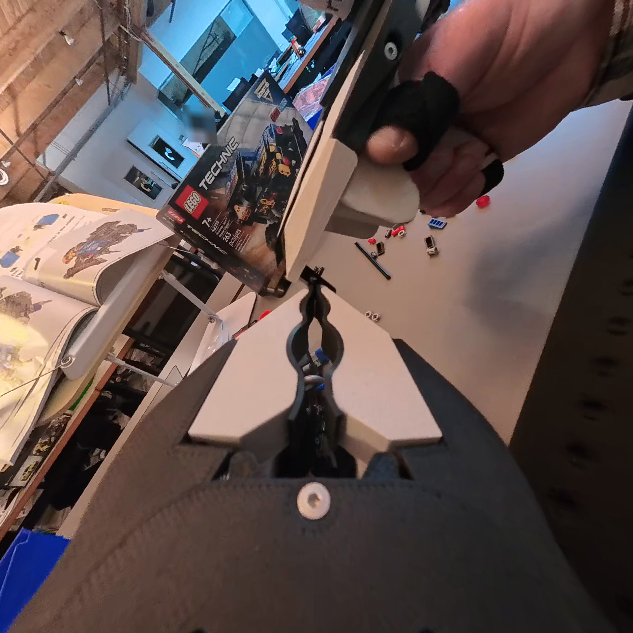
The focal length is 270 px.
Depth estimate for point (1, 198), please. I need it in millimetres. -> about 4803 millimetres
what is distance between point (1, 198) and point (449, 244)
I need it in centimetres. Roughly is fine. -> about 768 centimetres
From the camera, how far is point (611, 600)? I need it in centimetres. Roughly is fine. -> about 9 centimetres
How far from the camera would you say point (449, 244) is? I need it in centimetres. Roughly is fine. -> about 25 centimetres
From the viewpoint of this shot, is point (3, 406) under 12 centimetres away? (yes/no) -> no
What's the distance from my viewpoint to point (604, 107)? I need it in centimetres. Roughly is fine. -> about 21 centimetres
